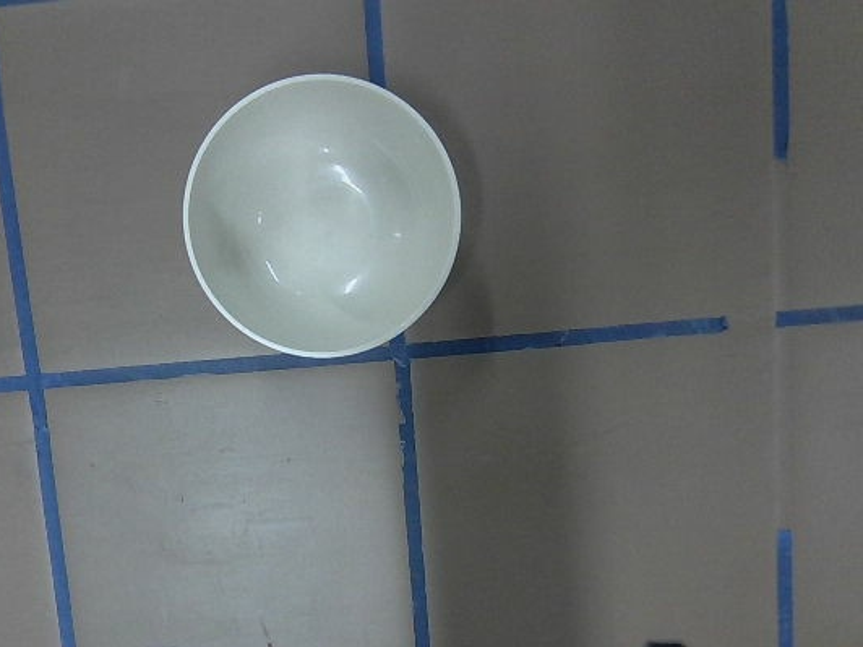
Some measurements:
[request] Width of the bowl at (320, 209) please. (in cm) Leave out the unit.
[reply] 15.5
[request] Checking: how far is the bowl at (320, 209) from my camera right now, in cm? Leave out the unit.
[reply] 46.8
